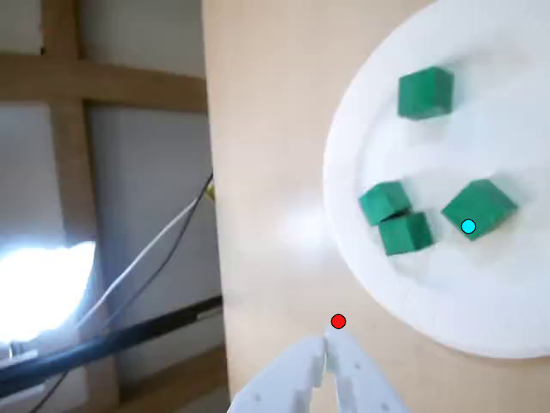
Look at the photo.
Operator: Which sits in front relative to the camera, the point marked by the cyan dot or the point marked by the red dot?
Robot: point marked by the cyan dot
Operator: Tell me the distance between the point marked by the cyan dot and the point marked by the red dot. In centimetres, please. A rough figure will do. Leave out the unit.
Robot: 13
